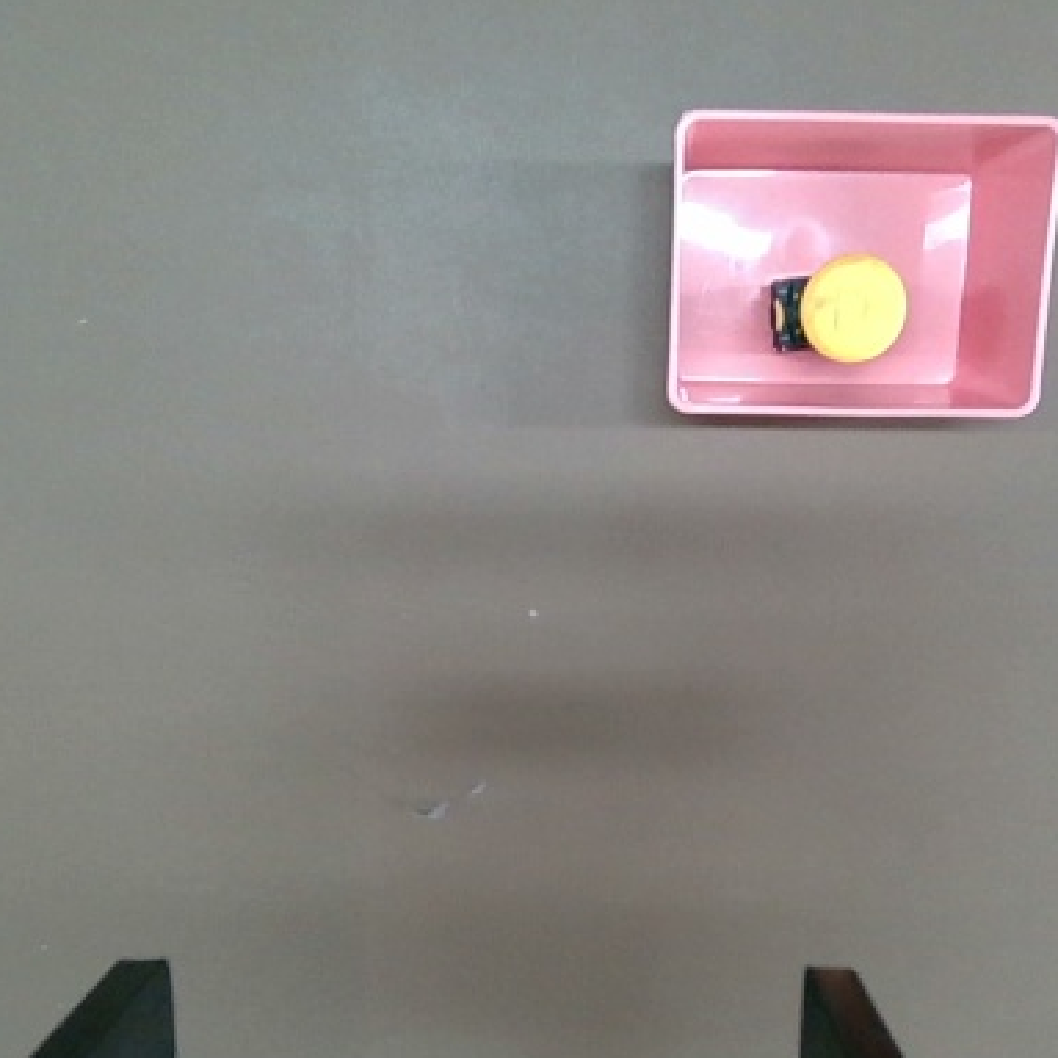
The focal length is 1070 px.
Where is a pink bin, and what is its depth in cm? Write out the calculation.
Location: (943, 194)
Opposite edges: (674, 262), (1052, 269)
Apparent span = sqrt((1052 - 674)**2 + (269 - 262)**2) = 378 px
True span ~ 15.2 cm
Distance = focal length * true span / apparent span = 1070 * 15.2 / 378 = 43.0 cm
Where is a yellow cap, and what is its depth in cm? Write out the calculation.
Location: (852, 305)
Opposite edges: (853, 255), (853, 360)
Apparent span = 360 - 255 = 105 px
True span ~ 3.8 cm
Distance = focal length * true span / apparent span = 1070 * 3.8 / 105 = 38.7 cm
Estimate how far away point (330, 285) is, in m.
0.46
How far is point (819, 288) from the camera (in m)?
0.39
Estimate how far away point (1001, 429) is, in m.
0.48
